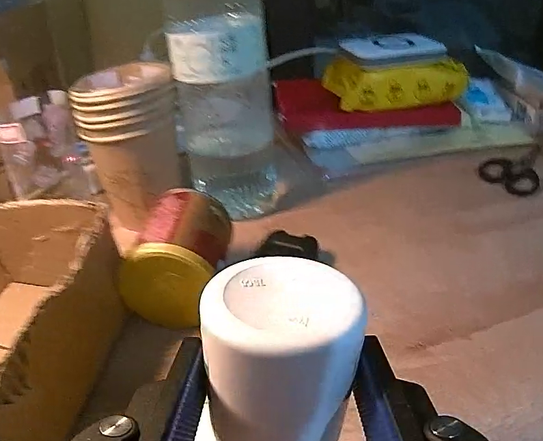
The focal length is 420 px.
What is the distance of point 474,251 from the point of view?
0.264 metres

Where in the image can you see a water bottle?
(220,91)

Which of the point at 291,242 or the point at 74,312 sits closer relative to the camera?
the point at 74,312

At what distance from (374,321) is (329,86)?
264 millimetres

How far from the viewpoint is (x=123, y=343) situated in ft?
0.725

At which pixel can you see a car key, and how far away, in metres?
(292, 244), 0.260 metres

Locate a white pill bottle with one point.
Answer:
(282,330)

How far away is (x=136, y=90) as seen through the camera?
0.244 metres

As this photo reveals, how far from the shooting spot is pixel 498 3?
1.855ft

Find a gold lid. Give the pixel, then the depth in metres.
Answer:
(176,261), 0.202 metres

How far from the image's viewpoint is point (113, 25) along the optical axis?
0.380 meters

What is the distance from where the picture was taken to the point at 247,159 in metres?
0.290

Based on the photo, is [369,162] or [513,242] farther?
[369,162]

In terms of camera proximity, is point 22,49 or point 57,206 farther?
point 22,49

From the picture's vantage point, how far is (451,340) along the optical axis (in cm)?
20.8

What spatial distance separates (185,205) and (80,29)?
0.290 metres

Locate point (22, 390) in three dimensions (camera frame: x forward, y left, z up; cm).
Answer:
(13.3, 9.7, -6.5)

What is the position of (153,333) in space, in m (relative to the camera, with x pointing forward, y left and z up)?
(0.227, 0.067, -0.064)

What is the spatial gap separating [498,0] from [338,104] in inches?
17.53

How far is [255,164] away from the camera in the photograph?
0.295 meters

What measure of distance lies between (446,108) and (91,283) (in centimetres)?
35.6
